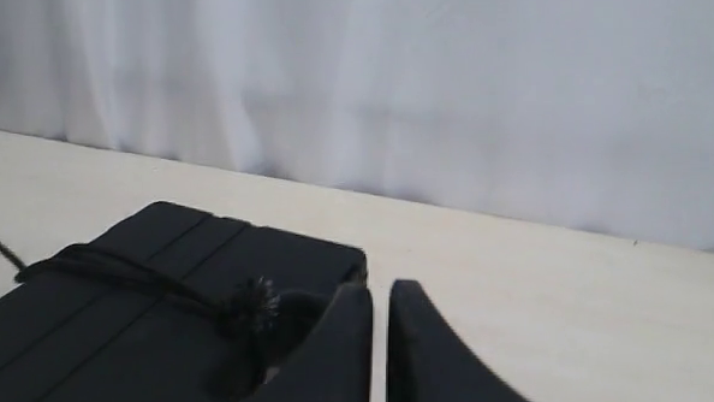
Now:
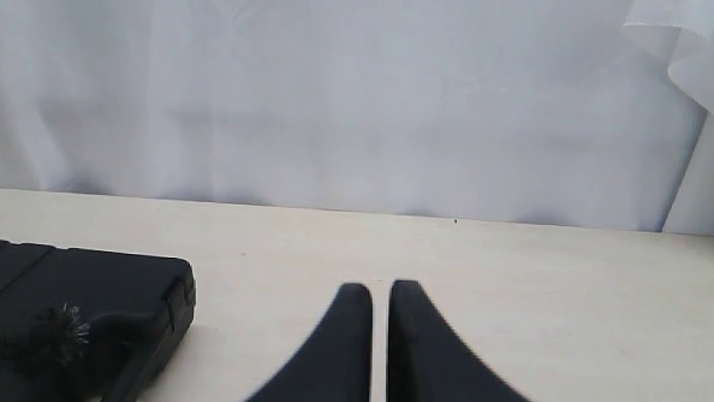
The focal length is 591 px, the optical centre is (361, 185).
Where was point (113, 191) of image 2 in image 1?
[296, 177]
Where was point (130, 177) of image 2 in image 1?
[311, 165]
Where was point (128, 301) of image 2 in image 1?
[310, 282]
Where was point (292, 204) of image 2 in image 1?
[460, 206]
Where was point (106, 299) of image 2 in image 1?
[292, 277]
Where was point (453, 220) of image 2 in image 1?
[633, 242]
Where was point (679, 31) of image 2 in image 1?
out of view
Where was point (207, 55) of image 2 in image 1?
[393, 55]
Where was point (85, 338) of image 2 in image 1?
[275, 311]
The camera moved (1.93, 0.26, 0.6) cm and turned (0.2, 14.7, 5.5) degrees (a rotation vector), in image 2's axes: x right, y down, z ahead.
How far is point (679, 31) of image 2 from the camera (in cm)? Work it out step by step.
Match in image 1: out of view, so can't triangulate
Estimated depth ~ 60.3 cm
